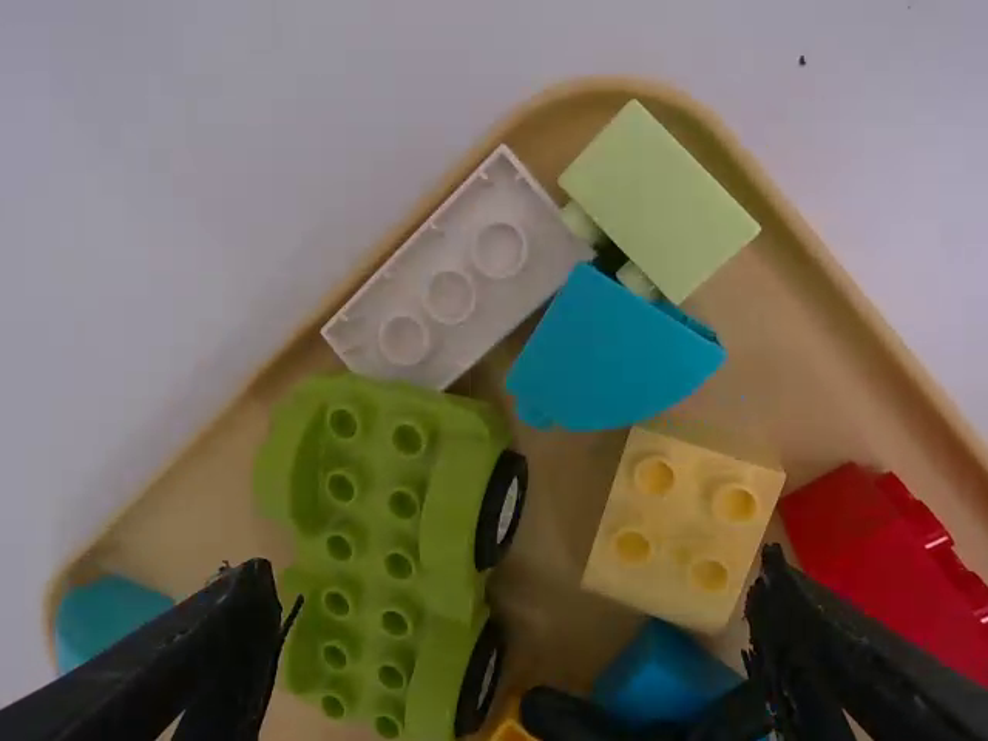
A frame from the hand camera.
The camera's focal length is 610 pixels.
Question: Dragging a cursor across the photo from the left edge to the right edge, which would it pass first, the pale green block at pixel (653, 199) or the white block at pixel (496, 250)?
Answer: The white block

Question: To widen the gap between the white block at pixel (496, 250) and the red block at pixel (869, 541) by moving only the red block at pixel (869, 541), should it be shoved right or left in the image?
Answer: Right

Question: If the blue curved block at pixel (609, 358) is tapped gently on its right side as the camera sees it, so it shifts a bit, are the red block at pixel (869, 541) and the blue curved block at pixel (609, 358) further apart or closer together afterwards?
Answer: Further apart

